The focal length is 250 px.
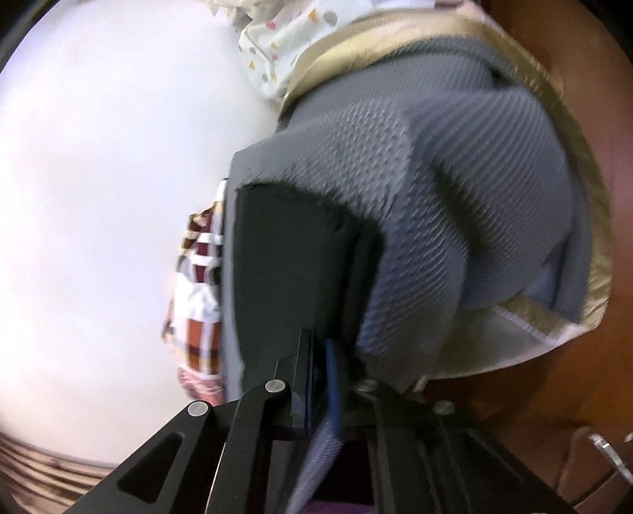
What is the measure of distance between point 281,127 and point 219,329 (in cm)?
53.1

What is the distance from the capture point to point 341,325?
109mm

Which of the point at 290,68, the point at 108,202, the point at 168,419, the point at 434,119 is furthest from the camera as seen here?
the point at 168,419

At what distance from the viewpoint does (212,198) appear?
69.1 cm

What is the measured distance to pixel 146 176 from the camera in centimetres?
57.8

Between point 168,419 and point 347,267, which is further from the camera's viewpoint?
point 168,419

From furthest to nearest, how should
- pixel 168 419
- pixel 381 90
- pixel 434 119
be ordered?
pixel 168 419
pixel 381 90
pixel 434 119

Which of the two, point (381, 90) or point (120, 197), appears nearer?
point (381, 90)

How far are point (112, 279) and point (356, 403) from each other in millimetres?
857

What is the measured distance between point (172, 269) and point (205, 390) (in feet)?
1.31

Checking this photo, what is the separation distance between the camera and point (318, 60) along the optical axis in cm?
23.9

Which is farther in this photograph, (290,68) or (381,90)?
(290,68)

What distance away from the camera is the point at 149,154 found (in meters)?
0.56

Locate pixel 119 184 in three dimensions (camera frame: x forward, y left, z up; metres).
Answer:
(0.542, 0.577, 0.224)

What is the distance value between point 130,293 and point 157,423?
2.311 feet

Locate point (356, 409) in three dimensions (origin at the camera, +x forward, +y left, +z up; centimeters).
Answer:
(6.7, -1.2, -4.7)

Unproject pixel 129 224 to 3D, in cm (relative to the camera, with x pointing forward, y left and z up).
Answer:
(59.3, 55.9, 10.8)

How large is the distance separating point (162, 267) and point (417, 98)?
0.80 metres

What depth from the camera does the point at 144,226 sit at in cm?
62.0

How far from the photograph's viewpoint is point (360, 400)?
0.229 ft

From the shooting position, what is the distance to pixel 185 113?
56.8 centimetres

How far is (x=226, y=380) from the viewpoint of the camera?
64.2 centimetres

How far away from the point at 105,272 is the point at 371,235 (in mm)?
849
